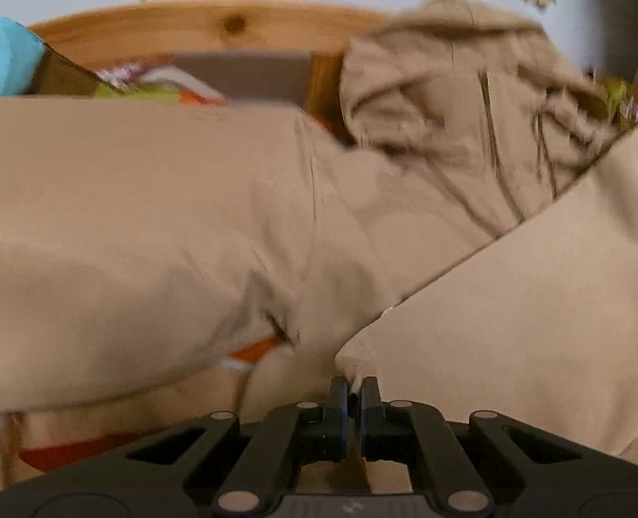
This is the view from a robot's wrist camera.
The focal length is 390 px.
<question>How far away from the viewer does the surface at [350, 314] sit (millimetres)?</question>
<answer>Approximately 222 mm.</answer>
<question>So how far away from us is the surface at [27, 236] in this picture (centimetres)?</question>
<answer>About 16.3 cm.</answer>
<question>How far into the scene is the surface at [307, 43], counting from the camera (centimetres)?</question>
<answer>Around 34.7 cm.</answer>
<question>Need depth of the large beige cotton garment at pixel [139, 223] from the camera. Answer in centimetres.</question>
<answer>About 20.3 cm from the camera.</answer>
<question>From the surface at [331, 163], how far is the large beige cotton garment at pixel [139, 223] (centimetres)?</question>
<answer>Roughly 17.5 cm in a straight line.</answer>
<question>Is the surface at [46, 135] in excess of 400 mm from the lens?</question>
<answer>no</answer>
